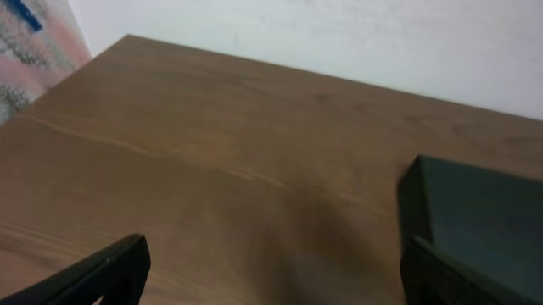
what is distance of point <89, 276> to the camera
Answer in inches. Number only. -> 2.6
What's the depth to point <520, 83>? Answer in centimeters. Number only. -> 59.2
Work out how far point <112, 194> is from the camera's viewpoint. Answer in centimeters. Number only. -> 39.6
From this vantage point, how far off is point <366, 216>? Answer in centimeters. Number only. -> 40.9
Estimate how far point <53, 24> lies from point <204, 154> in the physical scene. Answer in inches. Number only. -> 23.9
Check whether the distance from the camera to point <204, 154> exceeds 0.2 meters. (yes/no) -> yes
